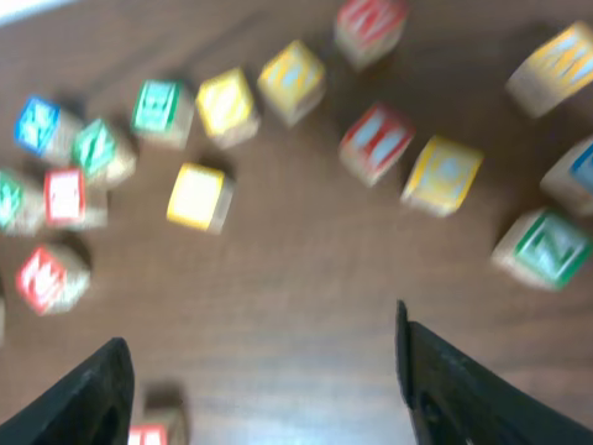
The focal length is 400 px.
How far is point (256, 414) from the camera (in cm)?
25.9
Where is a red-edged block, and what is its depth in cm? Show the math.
Pixel: (42, 272)
Edge pixels: (25, 265), (59, 299)
Span in pixels = √((59 − 25)² + (299 − 265)²) = 48 px
Physical span ≈ 3.3 cm
Distance = focal length × physical span ÷ span in pixels = 400 × 3.3 ÷ 48 = 27.5 cm
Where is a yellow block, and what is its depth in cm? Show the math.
Pixel: (224, 100)
Edge pixels: (201, 112), (249, 91)
Span in pixels = √((249 − 201)² + (112 − 91)²) = 52 px
Physical span ≈ 3.4 cm
Distance = focal length × physical span ÷ span in pixels = 400 × 3.4 ÷ 52 = 26.2 cm
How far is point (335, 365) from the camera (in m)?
0.25
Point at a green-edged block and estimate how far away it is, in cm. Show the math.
Pixel: (552, 249)
Edge pixels: (536, 272), (572, 225)
Span in pixels = √((572 − 536)² + (272 − 225)²) = 59 px
Physical span ≈ 3.1 cm
Distance = focal length × physical span ÷ span in pixels = 400 × 3.1 ÷ 59 = 21.0 cm
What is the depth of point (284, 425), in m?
0.26
